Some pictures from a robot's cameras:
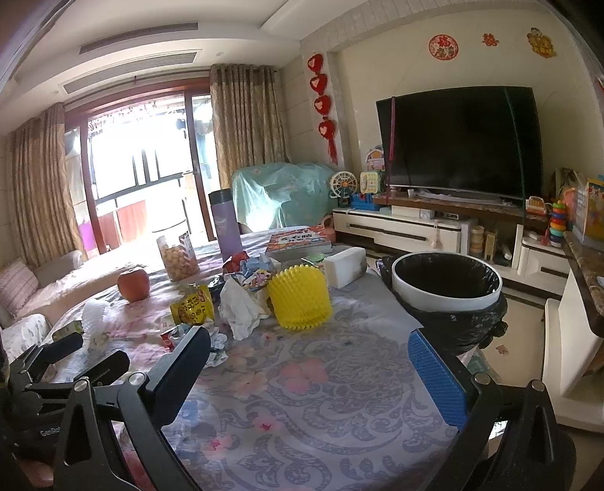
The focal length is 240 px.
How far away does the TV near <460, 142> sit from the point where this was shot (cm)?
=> ~113.2 cm
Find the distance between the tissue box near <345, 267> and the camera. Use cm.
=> ~38.6 cm
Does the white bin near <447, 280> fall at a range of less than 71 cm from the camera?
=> Yes
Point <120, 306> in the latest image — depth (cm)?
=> ~43.3 cm
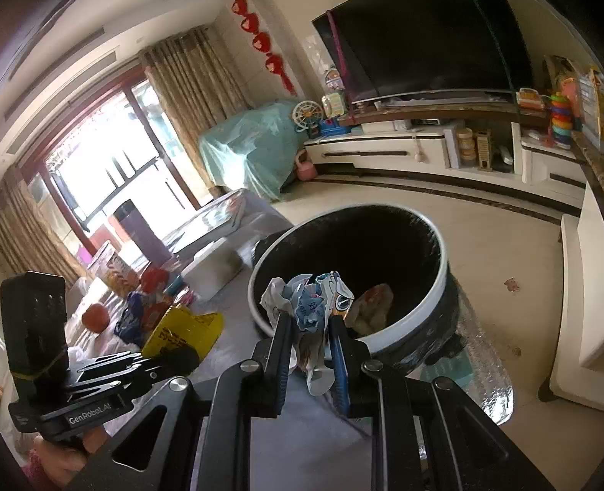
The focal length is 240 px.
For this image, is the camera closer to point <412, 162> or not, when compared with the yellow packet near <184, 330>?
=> No
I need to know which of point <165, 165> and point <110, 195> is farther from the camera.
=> Point <110, 195>
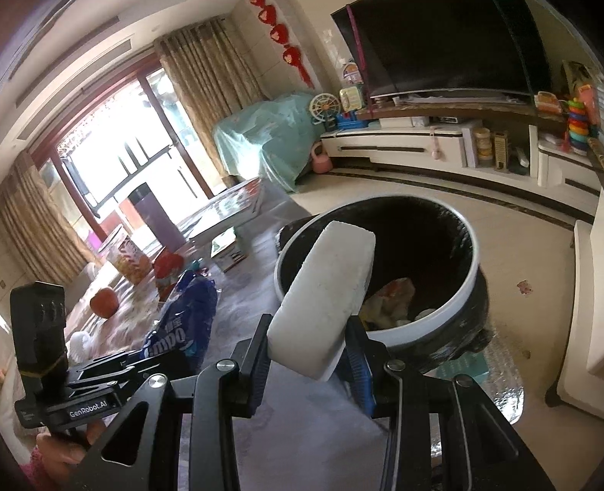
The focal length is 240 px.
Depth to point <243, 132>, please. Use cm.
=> ~183.0 cm
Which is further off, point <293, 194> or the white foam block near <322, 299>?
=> Point <293, 194>
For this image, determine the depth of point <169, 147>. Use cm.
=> ~296.6 cm
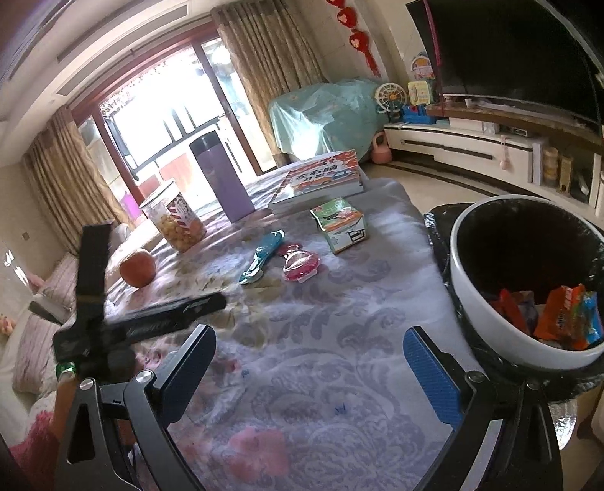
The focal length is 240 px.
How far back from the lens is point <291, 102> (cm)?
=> ~188.4 cm
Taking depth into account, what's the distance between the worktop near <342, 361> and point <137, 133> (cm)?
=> ~379.1 cm
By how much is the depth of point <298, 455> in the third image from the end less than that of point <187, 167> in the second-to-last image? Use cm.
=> 213.0 cm
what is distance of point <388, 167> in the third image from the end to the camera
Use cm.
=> ~131.2 cm
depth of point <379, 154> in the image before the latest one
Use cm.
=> ~138.4 cm
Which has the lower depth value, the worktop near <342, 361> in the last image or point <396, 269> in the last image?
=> The worktop near <342, 361> in the last image
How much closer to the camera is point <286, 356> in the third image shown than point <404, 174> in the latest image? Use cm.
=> 136.5 cm
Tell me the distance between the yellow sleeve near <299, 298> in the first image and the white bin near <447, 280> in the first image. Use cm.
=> ~31.2 cm
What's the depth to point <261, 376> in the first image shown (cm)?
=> ~23.4 cm
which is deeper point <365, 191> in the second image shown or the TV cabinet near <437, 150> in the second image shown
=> Point <365, 191> in the second image shown
